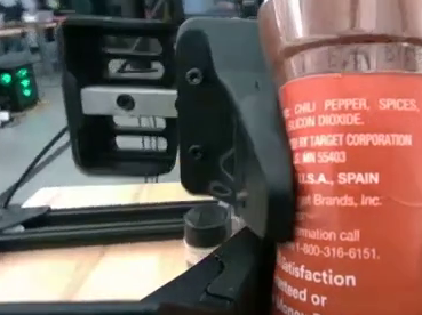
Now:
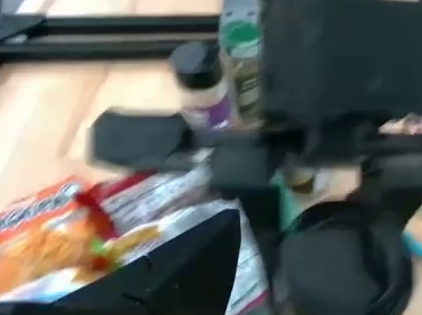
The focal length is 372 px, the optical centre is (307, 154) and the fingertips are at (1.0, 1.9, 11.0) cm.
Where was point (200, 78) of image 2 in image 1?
[212, 235]
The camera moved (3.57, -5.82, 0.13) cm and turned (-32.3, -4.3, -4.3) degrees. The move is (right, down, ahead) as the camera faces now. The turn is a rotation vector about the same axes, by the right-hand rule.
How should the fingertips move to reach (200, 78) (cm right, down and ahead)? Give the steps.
Same point in image 1: (212, 235)
Lens distortion: small
With the camera's turn undone = (212, 235) rotated by (32.3, 4.3, 4.3) degrees = (241, 12)
Disparity in y = 12 - 78 = -66 px
Pixels from centre = 12 - 154 = -142 px
Depth = (focal length * move down - pixels from centre * move ahead) / disparity = (372 * (-5.82) - (-142) * 0.13) / (-66) = (-2165.04 - (-18.46)) / (-66) = -2146.58 / (-66) = 32.5 cm
Right of the camera = (x - centre x) * depth / focal length = (200 - 307) * 32.5 / 372 = -9.3 cm
Down from the camera = (y - centre y) * depth / focal length = (78 - 154) * 32.5 / 372 = -6.6 cm
Offset = (right, down, depth) - fingertips = (-9.3, -6.6, 32.5) - (1.0, 1.9, 11.0) = (-10.3, -8.5, 21.5) cm
Is that point where the fingertips would close? no
